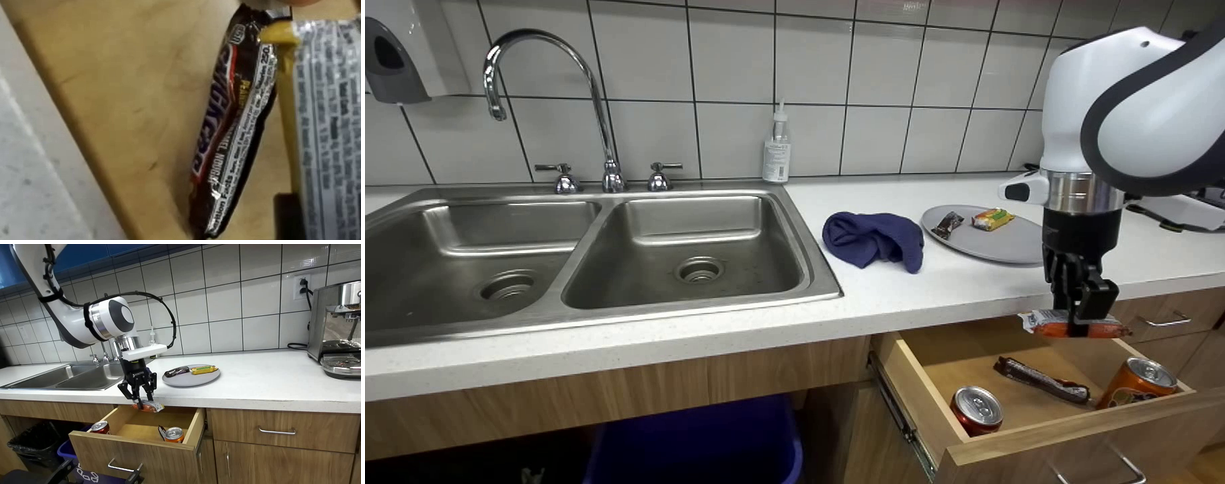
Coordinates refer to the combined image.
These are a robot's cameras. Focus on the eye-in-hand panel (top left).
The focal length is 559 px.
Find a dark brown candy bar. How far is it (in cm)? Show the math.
Pixel: (233, 129)
Edges: (202, 122), (262, 136)
Apparent size = sqrt((262 - 202)**2 + (136 - 122)**2) = 62 px
Real size ~ 3.2 cm
Distance = focal length * real size / apparent size = 559 * 3.2 / 62 = 28.9 cm
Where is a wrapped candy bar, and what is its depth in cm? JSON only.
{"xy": [356, 120], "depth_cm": 15.2}
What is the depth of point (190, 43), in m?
0.315
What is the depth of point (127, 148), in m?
0.318
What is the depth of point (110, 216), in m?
0.197
